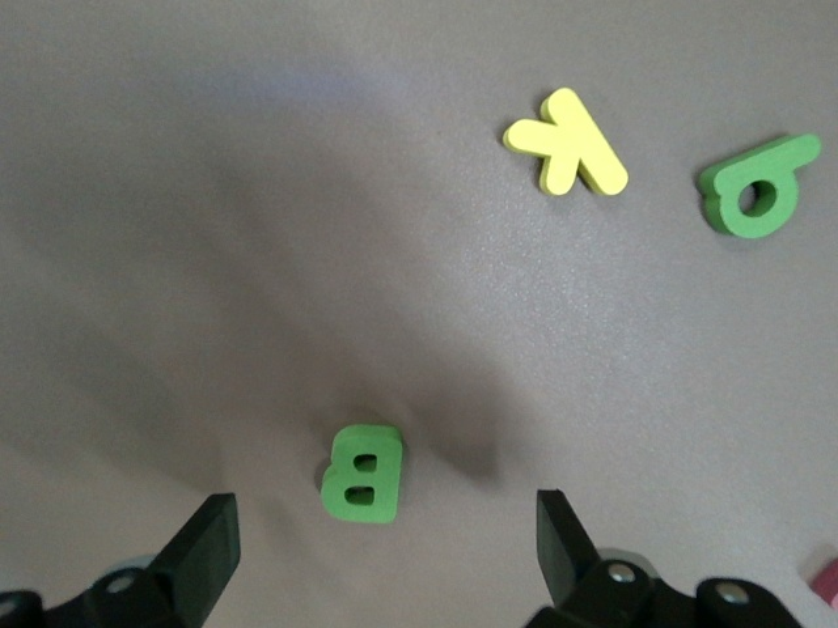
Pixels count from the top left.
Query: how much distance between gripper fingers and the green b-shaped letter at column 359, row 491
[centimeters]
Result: 1.0 cm
